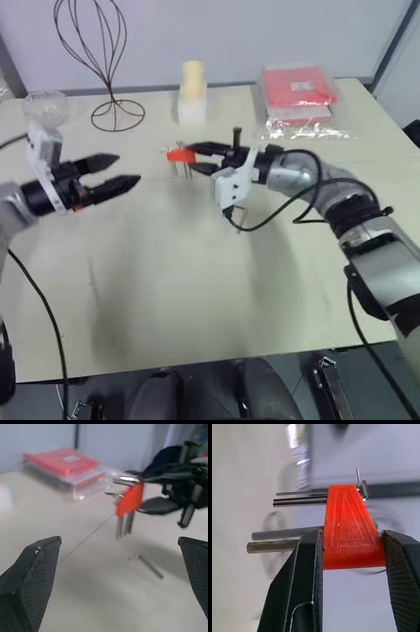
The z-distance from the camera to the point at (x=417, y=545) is 8 cm.
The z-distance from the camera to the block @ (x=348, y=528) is 11 cm.
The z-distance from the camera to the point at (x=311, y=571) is 7 cm.
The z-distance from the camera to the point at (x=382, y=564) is 10 cm.
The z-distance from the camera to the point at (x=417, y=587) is 6 cm.
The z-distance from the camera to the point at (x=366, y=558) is 9 cm.
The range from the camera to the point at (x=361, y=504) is 12 cm.
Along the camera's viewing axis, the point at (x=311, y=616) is 6 cm out.
